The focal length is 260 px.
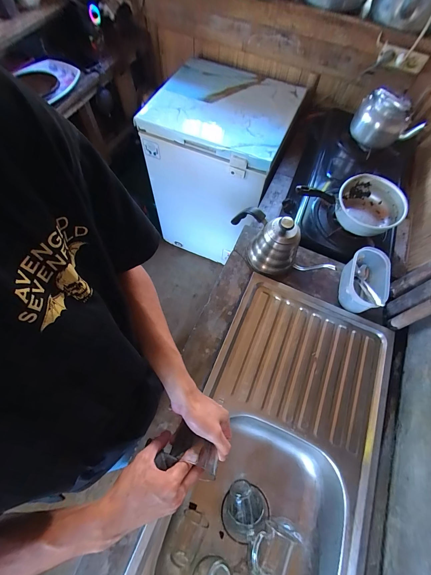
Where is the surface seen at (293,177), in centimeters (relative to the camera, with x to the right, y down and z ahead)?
(31.0, -43.4, 102.1)

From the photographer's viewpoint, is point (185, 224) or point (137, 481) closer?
point (137, 481)

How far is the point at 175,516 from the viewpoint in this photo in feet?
1.899

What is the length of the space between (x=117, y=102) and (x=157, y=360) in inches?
54.95

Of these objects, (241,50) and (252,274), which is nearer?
(252,274)

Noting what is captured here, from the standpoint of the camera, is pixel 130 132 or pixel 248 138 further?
pixel 130 132

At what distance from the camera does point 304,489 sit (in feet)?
2.047

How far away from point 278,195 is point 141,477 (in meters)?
0.956

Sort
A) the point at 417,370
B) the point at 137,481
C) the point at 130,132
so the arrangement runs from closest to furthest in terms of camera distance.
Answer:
the point at 137,481
the point at 417,370
the point at 130,132

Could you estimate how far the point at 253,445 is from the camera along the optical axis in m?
0.647

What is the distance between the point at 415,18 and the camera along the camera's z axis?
811 mm

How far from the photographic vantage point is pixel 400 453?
0.553 meters

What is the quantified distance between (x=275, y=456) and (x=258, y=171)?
3.117 ft

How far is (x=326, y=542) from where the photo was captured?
543 mm

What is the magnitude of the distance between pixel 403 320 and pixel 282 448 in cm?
43.7

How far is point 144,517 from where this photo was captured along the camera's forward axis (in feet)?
1.107

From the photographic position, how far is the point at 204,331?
65.2 centimetres

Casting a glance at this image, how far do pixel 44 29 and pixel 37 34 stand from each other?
36mm

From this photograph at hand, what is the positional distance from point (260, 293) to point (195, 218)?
930mm

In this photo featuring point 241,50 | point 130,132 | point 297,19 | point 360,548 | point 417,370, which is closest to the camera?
point 360,548

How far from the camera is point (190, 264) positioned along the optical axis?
1743 millimetres

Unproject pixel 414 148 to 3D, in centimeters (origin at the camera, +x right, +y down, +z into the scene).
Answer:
(87.5, -61.0, 113.5)

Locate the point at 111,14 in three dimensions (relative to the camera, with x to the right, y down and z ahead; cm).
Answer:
(-50.0, -130.7, 123.7)
